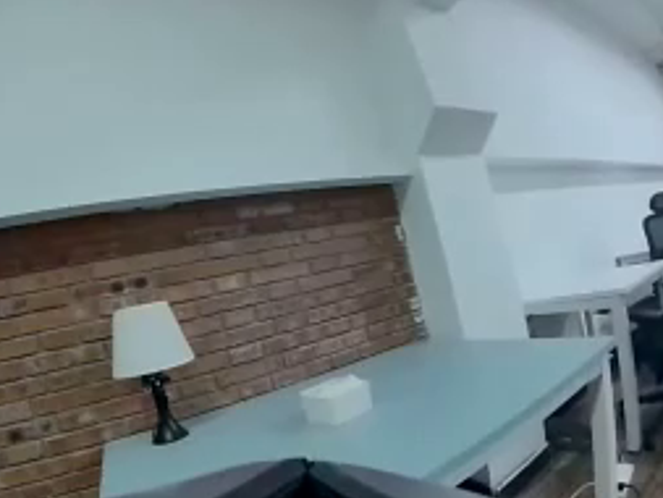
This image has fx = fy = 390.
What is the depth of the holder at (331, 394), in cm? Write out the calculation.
Actual size ≈ 16.2 cm
Opposite edges: (302, 412), (369, 390)
Size in the image = √((369 − 302)² + (412 − 390)²) = 71 px
Distance = focal length × actual size ÷ size in the image = 390 × 16.2 ÷ 71 = 89.0 cm
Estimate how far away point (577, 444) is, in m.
1.608
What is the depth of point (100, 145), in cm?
101.2
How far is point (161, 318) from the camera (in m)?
0.963
